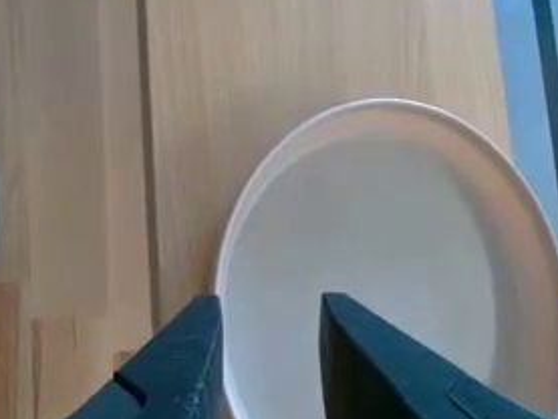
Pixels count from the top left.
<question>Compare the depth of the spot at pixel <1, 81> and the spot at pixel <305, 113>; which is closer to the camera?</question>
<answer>The spot at pixel <305, 113></answer>
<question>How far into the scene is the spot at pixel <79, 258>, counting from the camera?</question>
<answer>38.1 cm</answer>
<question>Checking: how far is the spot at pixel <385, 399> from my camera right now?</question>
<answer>7.7 cm</answer>
